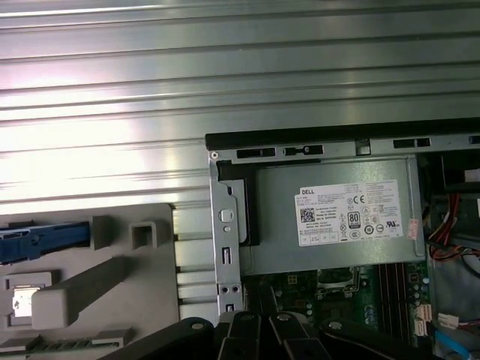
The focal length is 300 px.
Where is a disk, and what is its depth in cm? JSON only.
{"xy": [34, 244], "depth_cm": 23.9}
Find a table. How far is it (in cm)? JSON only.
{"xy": [225, 59], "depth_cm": 38.1}
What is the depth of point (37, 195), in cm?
36.9
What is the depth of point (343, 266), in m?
0.216
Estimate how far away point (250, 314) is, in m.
0.114
